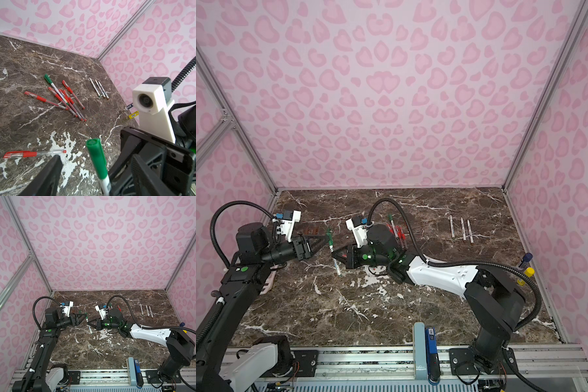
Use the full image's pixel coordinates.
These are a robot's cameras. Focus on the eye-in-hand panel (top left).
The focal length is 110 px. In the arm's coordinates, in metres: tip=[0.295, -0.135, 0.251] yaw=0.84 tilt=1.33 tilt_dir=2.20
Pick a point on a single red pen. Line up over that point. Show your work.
Single red pen: pixel (34, 154)
Spot straight below the gripper: (91, 162)
Offset right in the image ≈ 0.006 m (as if seen from straight overhead; perspective puts the point's pixel left of the landing spot)
Offset up in the image ≈ 0.073 m
Image right, in the arm's axes = (cos(yaw), sin(yaw)) = (cos(0.84), sin(0.84)) = (0.667, 0.745)
Image up, in the arm's axes = (-sin(yaw), cos(yaw)) = (-0.745, 0.667)
Move = offset right × image right + offset up × image up = 0.006 × (0.667, 0.745) + 0.073 × (-0.745, 0.667) = (-0.050, 0.053) m
Target = tip + move = (0.295, -0.135) + (-0.050, 0.053) = (0.245, -0.082) m
Distance to move = √((-0.050)² + 0.053²) = 0.073 m
Lined up before the move (within 0.02 m)? 0.073 ≥ 0.02, so no
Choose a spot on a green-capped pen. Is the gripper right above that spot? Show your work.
Green-capped pen: pixel (51, 83)
Spot straight below the gripper: (91, 162)
Offset right in the image ≈ -0.020 m
Offset up in the image ≈ 0.313 m
Image right, in the arm's axes = (cos(yaw), sin(yaw)) = (cos(0.84), sin(0.84)) = (0.667, 0.745)
Image up, in the arm's axes = (-sin(yaw), cos(yaw)) = (-0.745, 0.667)
Move = offset right × image right + offset up × image up = -0.020 × (0.667, 0.745) + 0.313 × (-0.745, 0.667) = (-0.247, 0.194) m
Target = tip + move = (0.295, -0.135) + (-0.247, 0.194) = (0.048, 0.059) m
Distance to move = √((-0.247)² + 0.194²) = 0.314 m
Lined up (within 0.02 m)? 0.314 ≥ 0.02, so no
